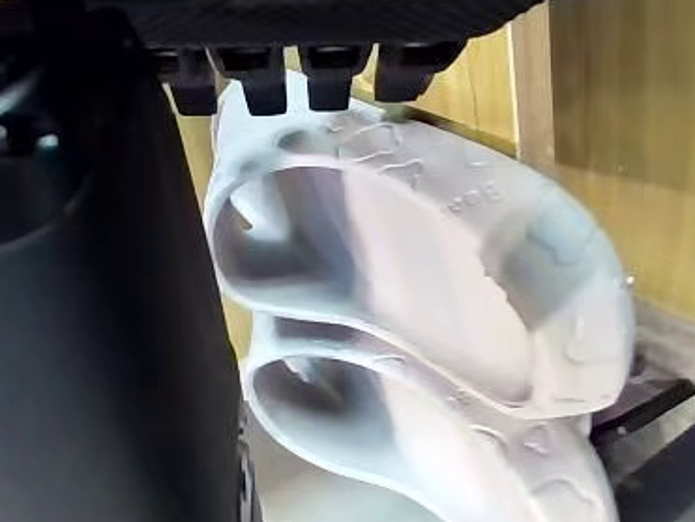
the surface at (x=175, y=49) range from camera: 2.6 in
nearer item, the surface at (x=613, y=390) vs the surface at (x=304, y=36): the surface at (x=304, y=36)
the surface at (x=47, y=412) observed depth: 2.2 in
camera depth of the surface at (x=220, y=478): 3.0 in
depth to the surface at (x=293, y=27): 2.5 in
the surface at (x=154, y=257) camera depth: 2.3 in
